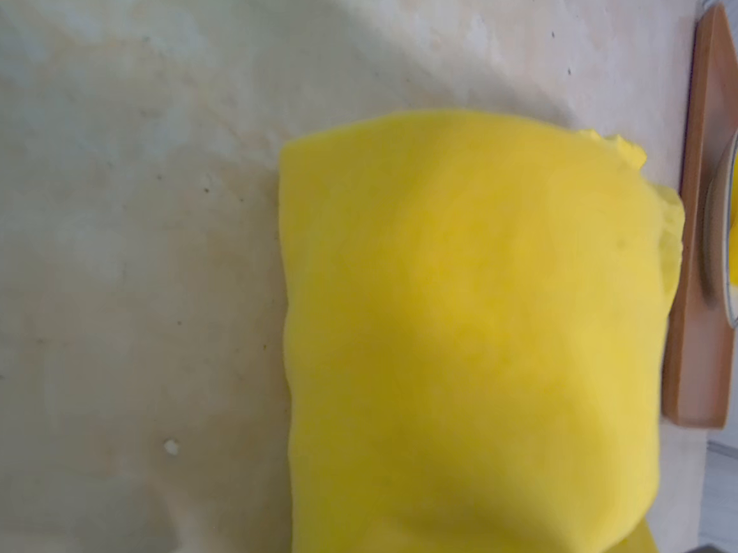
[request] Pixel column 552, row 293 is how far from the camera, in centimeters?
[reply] 8.2 cm.
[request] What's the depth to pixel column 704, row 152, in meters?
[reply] 0.432 m.
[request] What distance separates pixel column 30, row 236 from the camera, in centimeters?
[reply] 7.8 cm.
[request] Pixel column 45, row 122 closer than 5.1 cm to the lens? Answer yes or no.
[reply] No.
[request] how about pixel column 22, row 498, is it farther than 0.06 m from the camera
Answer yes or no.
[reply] Yes.
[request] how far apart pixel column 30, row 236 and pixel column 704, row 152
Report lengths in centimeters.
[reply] 52.3 cm.
